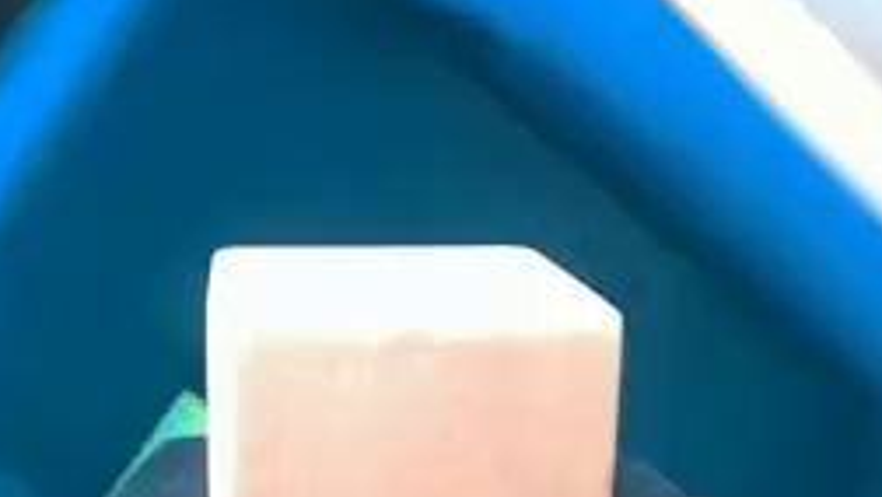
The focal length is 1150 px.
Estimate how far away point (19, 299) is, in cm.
20.0
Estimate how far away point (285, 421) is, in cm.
8.4
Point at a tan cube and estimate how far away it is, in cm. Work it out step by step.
Pixel: (411, 362)
Endpoints: (211, 479), (610, 479)
Span in pixels = 610 - 211 = 399 px
True span ~ 3.0 cm
Distance from the camera = focal length * true span / span in pixels = 1150 * 3.0 / 399 = 8.6 cm
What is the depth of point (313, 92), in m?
0.203
